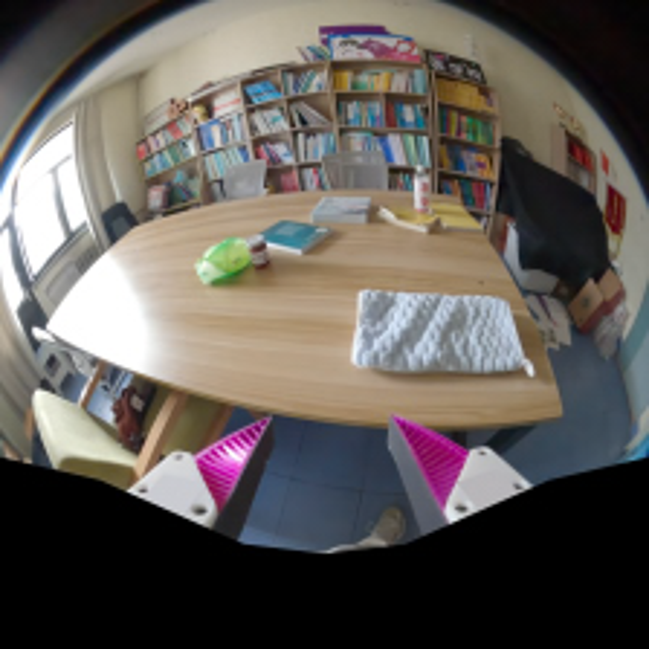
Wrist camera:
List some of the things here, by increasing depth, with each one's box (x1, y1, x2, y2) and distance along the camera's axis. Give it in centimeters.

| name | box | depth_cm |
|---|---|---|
| white knitted cloth | [351, 290, 533, 377] | 45.0 |
| brown bag | [113, 385, 145, 452] | 60.6 |
| small brown jar | [246, 235, 269, 269] | 67.7 |
| green plastic bag | [194, 238, 252, 284] | 69.8 |
| white bottle | [414, 165, 432, 214] | 80.0 |
| teal book | [261, 220, 330, 255] | 82.9 |
| gray book | [310, 197, 371, 223] | 91.3 |
| cardboard box | [504, 223, 559, 293] | 150.3 |
| gray chair | [322, 151, 388, 191] | 150.6 |
| gray chair | [223, 159, 267, 200] | 206.7 |
| wooden bookshelf | [136, 113, 200, 188] | 210.4 |

